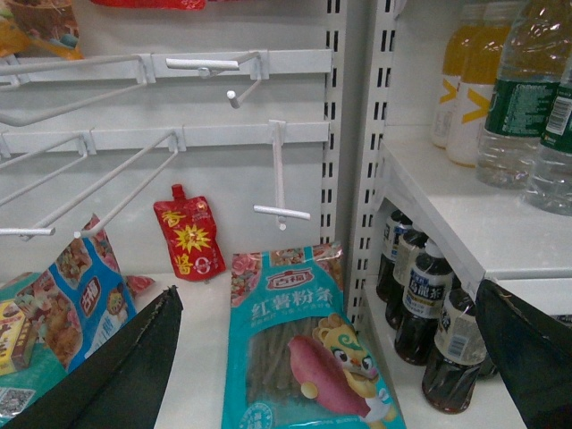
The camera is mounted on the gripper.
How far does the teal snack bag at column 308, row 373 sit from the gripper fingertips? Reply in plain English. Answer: 0.355 metres from the fingertips.
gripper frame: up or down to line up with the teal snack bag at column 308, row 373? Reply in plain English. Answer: Move the gripper down.
